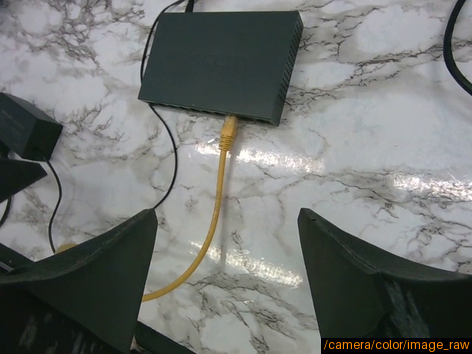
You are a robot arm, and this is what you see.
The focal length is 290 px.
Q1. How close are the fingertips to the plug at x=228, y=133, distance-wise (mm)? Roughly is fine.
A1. 142

